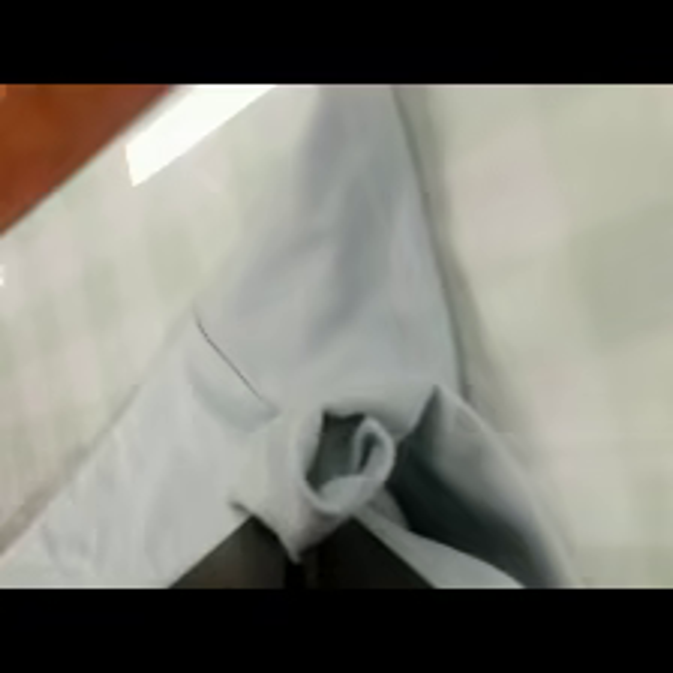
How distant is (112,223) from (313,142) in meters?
0.174

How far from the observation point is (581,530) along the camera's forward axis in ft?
0.800

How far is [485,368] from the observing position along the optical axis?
0.262 meters

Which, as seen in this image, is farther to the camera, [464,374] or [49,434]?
[49,434]

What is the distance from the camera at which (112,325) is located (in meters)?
0.436

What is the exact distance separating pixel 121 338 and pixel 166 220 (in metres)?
0.086

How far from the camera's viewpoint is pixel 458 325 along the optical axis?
26.8 cm

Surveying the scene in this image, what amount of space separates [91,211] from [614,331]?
32.4cm

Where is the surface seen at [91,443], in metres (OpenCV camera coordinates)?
(-0.137, 0.047, 0.469)

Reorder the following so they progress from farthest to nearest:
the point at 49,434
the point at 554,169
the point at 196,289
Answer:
the point at 49,434 > the point at 196,289 > the point at 554,169

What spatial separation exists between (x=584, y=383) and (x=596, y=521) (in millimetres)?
49

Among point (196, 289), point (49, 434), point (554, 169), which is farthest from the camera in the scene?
point (49, 434)

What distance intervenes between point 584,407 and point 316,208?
0.135 meters

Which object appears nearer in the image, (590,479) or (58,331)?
(590,479)

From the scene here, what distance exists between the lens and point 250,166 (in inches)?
13.10

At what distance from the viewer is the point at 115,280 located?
1.398ft

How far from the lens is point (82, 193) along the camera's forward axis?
0.439 m

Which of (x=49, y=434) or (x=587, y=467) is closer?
(x=587, y=467)

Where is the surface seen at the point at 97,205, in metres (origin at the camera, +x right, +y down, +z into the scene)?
(-0.121, -0.105, 0.430)

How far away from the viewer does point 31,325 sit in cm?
51.2

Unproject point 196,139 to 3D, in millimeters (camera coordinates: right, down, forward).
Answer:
(-50, -122, 358)

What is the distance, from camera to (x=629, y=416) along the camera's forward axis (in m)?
0.229

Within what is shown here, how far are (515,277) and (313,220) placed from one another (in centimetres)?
9.1
